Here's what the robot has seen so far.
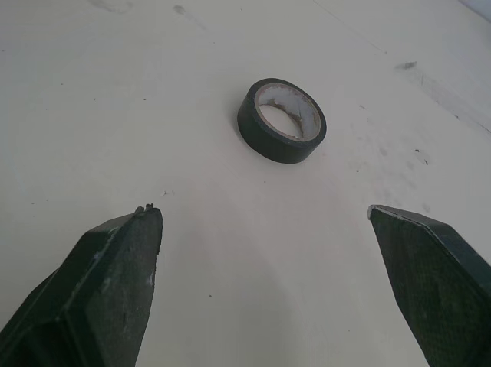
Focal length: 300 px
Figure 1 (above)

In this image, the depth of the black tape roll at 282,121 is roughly 189 mm.
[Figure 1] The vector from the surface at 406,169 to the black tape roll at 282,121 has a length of 108 mm.
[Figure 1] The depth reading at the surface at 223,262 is 131 mm.
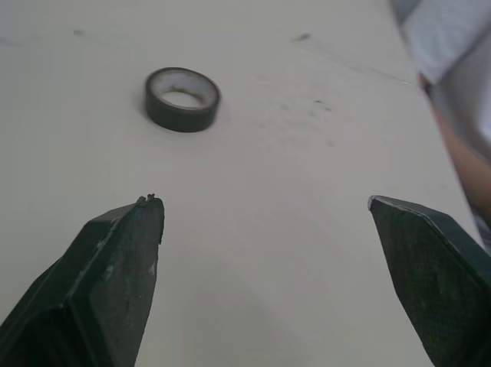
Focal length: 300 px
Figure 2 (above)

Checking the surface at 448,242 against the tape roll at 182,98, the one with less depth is the surface at 448,242.
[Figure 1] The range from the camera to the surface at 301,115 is 192 mm.
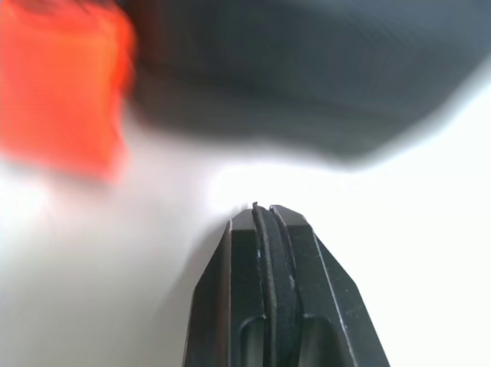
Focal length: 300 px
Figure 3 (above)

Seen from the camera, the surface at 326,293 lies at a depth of 60 mm.
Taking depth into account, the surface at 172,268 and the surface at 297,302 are 47 mm apart.
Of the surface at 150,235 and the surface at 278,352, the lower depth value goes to the surface at 278,352.
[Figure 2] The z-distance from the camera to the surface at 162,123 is 206 mm.
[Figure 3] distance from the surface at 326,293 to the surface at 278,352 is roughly 15 mm
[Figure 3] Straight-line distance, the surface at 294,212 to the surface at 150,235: 46 mm.
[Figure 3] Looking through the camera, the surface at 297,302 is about 59 mm away.
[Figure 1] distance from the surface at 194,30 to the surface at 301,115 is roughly 95 mm
